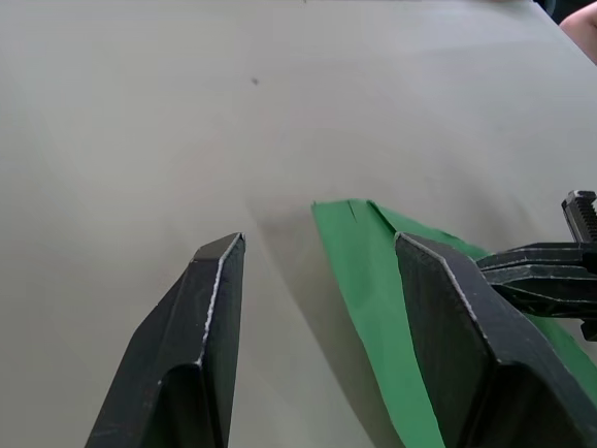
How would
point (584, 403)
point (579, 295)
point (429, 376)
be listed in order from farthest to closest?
point (579, 295) > point (429, 376) > point (584, 403)

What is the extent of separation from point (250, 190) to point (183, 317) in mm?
125

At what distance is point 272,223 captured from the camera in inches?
7.14

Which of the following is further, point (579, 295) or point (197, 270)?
point (579, 295)

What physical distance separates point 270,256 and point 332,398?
0.061m

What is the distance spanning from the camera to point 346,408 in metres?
0.154

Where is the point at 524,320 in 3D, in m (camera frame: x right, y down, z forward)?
(0.036, 0.015, 0.065)

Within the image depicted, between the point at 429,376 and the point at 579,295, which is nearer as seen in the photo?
the point at 429,376

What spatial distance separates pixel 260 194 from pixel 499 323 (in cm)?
13.6

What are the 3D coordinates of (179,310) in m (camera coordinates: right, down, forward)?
(-0.020, 0.014, 0.067)

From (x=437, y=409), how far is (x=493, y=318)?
0.89 inches

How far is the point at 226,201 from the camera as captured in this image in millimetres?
178

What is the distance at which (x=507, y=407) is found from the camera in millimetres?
61

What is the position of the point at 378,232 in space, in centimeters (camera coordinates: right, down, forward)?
(4.0, 0.4, 20.4)

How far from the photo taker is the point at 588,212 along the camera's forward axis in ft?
0.751

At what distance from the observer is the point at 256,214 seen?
18.0 centimetres

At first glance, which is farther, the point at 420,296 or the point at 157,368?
the point at 420,296

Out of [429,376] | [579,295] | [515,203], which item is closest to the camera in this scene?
[429,376]

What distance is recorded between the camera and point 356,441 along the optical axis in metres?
0.149

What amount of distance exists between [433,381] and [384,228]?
5.31 inches

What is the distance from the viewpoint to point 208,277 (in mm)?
72

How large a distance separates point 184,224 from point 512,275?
0.145 m

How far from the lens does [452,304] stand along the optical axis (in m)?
0.069
